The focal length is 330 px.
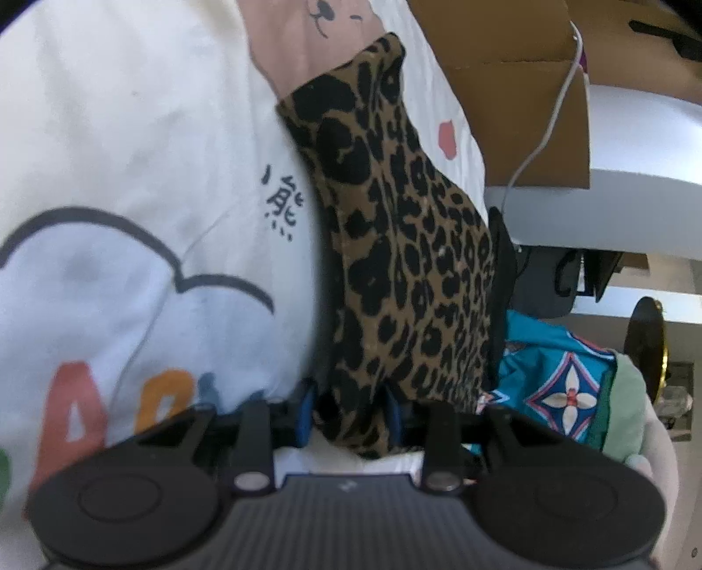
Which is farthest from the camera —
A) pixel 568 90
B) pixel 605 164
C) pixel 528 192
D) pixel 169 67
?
pixel 528 192

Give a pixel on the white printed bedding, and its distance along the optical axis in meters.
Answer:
[110, 246], 0.064 meters

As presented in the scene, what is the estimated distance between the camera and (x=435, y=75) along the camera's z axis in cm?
30.3

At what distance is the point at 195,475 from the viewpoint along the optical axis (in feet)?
0.183

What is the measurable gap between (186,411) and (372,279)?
88 millimetres

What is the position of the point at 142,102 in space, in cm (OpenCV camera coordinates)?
(-5.9, -5.8, 6.4)

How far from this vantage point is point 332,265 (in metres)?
0.146

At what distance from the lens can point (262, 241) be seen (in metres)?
0.112

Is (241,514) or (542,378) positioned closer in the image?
(241,514)

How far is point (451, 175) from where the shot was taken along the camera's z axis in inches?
13.37

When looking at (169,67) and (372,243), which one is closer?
(169,67)

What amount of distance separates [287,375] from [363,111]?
11.9 centimetres

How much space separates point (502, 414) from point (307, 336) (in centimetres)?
8.3

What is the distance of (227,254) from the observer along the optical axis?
9.8 centimetres

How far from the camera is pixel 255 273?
0.357ft

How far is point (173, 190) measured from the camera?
79 millimetres

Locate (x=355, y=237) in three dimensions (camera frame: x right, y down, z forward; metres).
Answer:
(0.002, -0.028, 0.131)

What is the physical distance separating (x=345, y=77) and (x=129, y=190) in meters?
0.102
